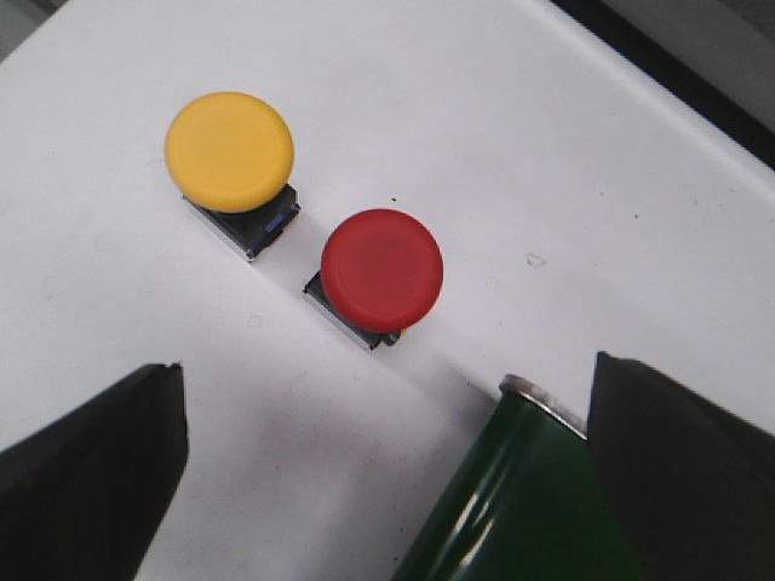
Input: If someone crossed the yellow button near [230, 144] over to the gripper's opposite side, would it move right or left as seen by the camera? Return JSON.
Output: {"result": "right"}
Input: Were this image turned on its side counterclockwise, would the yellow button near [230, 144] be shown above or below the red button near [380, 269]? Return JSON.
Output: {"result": "below"}
